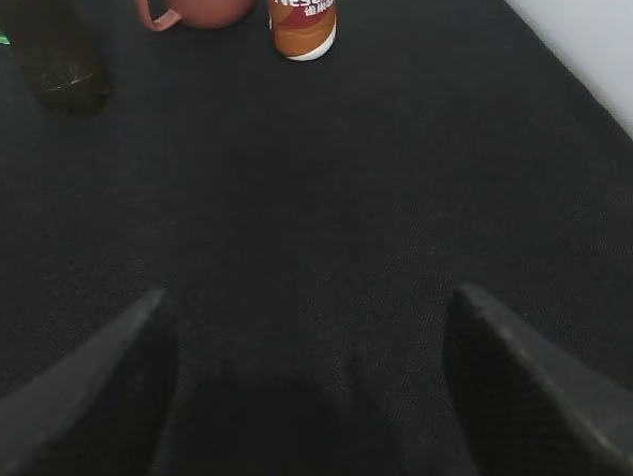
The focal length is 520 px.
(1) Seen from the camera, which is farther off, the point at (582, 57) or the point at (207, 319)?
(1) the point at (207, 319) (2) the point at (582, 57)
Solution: 2
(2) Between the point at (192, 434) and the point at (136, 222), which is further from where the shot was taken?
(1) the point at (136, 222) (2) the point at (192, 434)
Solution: 1
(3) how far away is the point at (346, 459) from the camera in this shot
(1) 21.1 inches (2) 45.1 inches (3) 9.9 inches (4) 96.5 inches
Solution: 3
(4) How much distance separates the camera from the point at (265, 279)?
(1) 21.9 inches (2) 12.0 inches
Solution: 2
